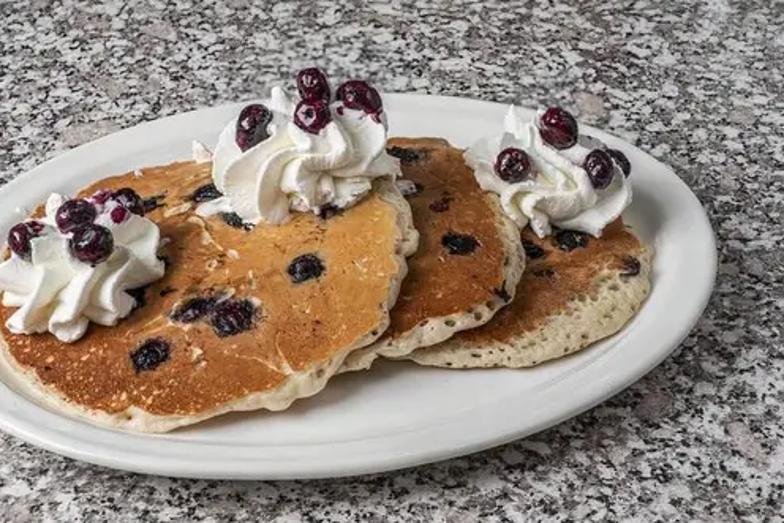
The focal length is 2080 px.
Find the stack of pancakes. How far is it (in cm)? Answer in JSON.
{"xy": [334, 310], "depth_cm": 84.9}
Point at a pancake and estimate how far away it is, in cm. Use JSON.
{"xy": [220, 272], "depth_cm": 87.7}
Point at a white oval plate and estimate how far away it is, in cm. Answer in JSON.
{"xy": [345, 405], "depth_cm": 84.1}
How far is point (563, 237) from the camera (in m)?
0.927
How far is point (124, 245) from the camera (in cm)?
88.1
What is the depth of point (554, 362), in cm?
86.0
